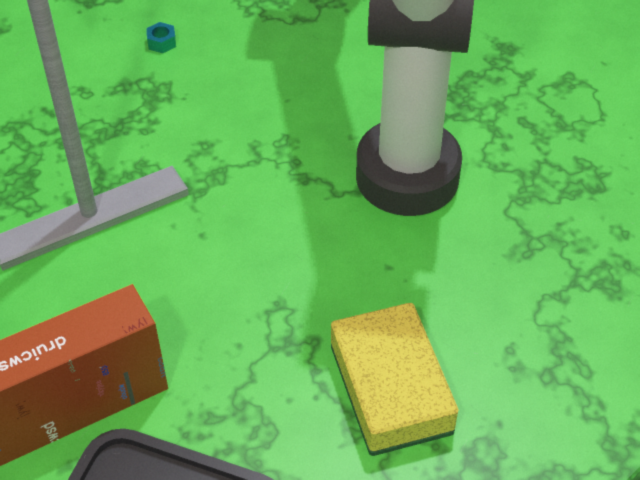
Q: From where this photo was taken, how far away is the sponge near (393, 379)? No need to be exact.
A: Maybe 780mm.
Q: depth check: the nut near (161, 37) vs the spot at (7, 326), which is farther
A: My answer is the nut near (161, 37).
Q: Along the viewing direction, how far away is the spot at (352, 390)? No need to be exact.
A: That's 787mm.
Q: How far away does the spot at (197, 478) sit from the point where this was shot? No need to be exact.
A: Estimated at 765mm.
Q: From this vantage point, how far off is the spot at (507, 250)? No need to be exact.
A: Estimated at 895mm.
Q: Need depth of the spot at (252, 127) from the camera. No need to be exact.
A: The depth is 984mm.
Q: depth of the spot at (639, 24)
No need to be exact.
A: Close to 1070mm.
